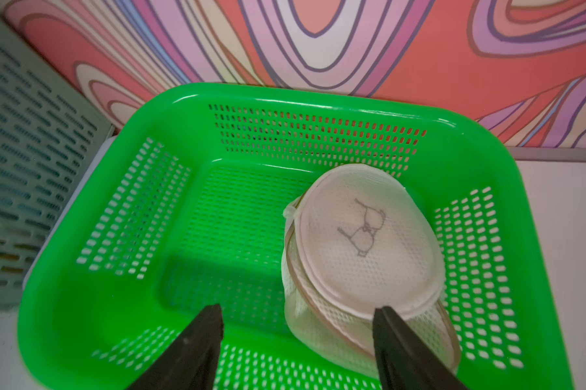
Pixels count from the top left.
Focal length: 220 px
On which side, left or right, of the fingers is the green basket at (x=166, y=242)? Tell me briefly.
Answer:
Left, as far as I can tell.
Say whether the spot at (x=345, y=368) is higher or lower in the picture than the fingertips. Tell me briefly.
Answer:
The spot at (x=345, y=368) is lower in the picture.
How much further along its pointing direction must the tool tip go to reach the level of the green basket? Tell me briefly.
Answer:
Close to 15.1 cm.
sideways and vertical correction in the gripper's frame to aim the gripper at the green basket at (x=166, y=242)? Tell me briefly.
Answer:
The gripper should go 16.9 cm left and 8.1 cm down.
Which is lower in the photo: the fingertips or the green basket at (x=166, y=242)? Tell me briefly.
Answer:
The fingertips are lower in the photo.
